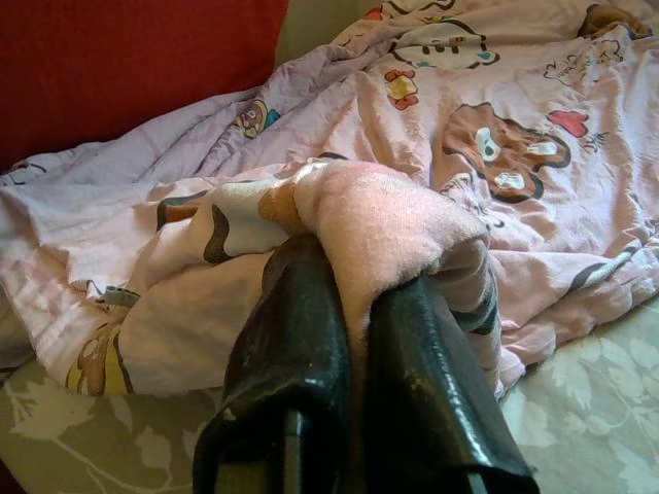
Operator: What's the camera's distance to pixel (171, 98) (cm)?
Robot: About 61 centimeters
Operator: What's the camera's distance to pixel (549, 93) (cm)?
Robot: About 73 centimeters
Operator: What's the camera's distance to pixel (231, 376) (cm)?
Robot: About 6 centimeters
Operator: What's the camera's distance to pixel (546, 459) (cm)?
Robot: About 35 centimeters
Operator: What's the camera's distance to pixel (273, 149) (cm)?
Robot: About 61 centimeters
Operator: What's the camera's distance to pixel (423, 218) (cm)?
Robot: About 7 centimeters
